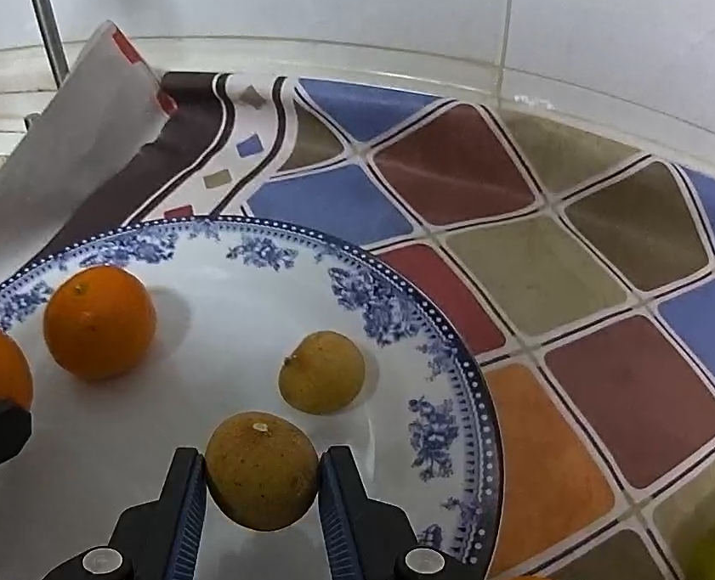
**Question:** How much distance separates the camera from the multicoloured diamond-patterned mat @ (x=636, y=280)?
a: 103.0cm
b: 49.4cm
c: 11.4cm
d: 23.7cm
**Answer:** d

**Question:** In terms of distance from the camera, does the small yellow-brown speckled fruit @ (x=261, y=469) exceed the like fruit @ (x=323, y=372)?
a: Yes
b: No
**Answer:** b

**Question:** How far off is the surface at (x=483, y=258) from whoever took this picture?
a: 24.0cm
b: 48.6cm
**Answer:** a

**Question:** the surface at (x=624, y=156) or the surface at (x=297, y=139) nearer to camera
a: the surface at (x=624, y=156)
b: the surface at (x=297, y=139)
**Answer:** a

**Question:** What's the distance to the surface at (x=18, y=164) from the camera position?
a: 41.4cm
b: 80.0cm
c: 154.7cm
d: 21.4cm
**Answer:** d

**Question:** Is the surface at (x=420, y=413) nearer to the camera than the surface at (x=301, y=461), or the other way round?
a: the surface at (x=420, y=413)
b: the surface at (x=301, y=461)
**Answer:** b

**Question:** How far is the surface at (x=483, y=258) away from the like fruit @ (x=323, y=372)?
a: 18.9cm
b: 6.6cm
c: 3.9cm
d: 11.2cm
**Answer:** d

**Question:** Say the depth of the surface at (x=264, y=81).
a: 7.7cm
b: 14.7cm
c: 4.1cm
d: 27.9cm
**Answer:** d

